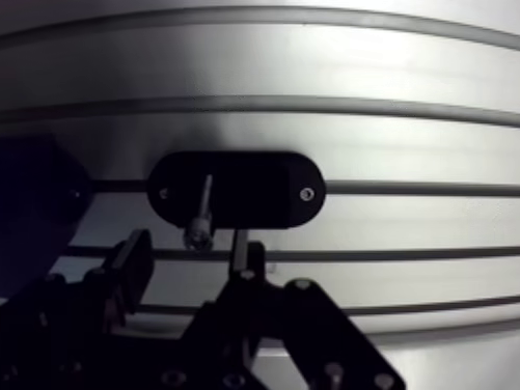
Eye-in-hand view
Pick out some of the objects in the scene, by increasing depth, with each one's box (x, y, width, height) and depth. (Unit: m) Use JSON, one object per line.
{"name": "metal bolt", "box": [184, 174, 29, 77], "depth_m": 0.191}
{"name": "black oval plate", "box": [146, 151, 180, 78], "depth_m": 0.226}

